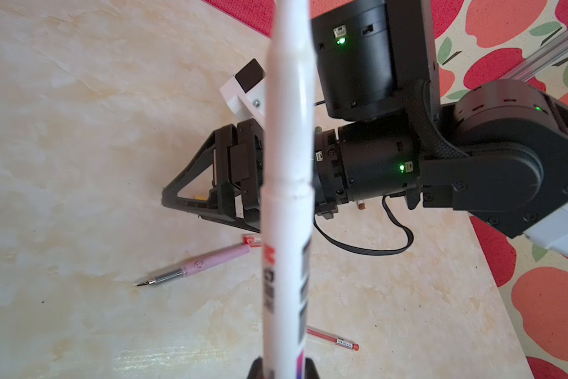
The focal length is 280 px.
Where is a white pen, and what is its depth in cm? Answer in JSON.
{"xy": [288, 194], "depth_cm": 5.2}
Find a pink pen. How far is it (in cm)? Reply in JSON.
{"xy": [219, 257], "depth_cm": 30.3}
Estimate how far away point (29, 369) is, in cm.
20.0
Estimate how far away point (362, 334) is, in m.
0.380
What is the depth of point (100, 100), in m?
0.308
